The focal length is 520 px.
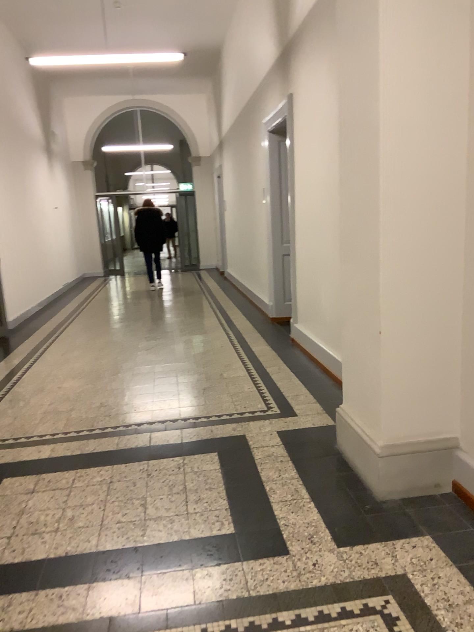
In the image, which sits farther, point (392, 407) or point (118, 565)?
point (392, 407)

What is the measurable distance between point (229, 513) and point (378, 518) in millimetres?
675

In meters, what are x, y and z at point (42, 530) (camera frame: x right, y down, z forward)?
(-0.89, 1.02, 2.40)

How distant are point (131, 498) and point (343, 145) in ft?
6.78

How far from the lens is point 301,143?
4750 millimetres

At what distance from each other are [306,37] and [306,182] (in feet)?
3.99

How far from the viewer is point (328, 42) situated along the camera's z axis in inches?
152

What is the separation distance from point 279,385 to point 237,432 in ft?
2.98

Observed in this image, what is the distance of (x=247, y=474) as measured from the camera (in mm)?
2816

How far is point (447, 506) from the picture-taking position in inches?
94.3

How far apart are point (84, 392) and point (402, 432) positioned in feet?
8.86

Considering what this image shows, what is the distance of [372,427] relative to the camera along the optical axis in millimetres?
2584

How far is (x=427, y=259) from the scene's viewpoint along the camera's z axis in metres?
2.38

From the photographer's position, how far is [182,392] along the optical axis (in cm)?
416

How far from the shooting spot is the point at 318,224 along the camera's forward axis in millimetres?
4625

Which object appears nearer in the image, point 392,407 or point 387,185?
point 387,185

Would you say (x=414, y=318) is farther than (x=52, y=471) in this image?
No

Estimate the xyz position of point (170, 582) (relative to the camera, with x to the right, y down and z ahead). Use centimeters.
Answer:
(-25, 105, 201)

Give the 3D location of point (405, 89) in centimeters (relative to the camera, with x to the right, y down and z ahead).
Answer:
(72, -94, 223)

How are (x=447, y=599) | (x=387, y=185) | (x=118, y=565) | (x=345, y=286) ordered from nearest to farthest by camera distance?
1. (x=447, y=599)
2. (x=118, y=565)
3. (x=387, y=185)
4. (x=345, y=286)

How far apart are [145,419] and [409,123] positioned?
8.25 feet

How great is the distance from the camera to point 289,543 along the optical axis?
7.23 feet

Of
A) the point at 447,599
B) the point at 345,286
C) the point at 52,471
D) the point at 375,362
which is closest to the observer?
the point at 447,599
